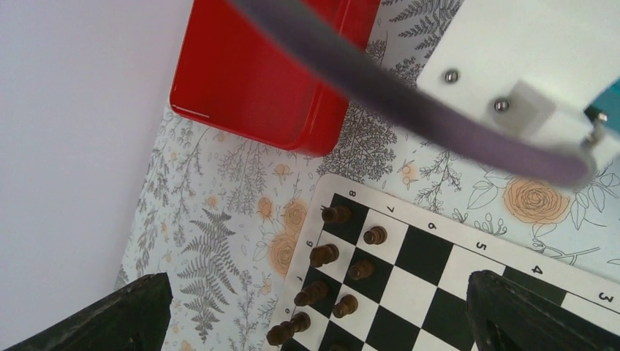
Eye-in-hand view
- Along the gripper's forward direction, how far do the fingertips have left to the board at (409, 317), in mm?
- Around 115 mm to go.
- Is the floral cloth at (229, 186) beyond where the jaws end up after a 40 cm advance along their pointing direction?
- no
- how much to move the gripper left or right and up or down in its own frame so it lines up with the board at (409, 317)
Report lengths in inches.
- To line the gripper up with the board at (409, 317) in its own frame, it should move 3.1 in right and 5.7 in down.
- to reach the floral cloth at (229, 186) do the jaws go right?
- no
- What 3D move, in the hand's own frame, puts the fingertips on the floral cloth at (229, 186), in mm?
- You'd move 101 mm left, 98 mm down and 257 mm forward.
